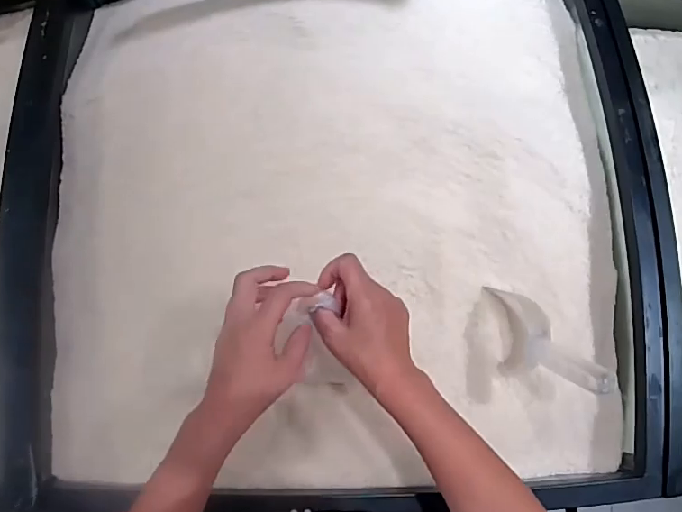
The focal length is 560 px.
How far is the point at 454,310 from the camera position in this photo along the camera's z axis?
0.695 meters

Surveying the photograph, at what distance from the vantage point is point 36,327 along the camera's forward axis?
601 millimetres

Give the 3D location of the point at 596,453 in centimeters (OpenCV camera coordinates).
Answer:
(34.6, 24.3, 64.8)

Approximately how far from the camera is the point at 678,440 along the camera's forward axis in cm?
58.0

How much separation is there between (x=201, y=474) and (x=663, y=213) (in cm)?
63.6

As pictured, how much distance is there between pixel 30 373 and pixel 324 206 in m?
0.408

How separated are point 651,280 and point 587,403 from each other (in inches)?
7.16

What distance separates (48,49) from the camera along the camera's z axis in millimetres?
689

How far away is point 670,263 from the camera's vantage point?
2.069 feet

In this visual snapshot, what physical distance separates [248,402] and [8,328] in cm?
36.6

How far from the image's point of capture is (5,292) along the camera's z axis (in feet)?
1.965

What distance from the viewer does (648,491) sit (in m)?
0.559

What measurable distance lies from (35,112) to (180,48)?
0.217 meters

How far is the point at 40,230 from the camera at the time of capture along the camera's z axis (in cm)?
63.7

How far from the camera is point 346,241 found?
0.666 metres

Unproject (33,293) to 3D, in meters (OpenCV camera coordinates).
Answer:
(-0.375, 0.033, 0.609)

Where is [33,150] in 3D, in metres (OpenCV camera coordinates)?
(-0.400, -0.159, 0.653)
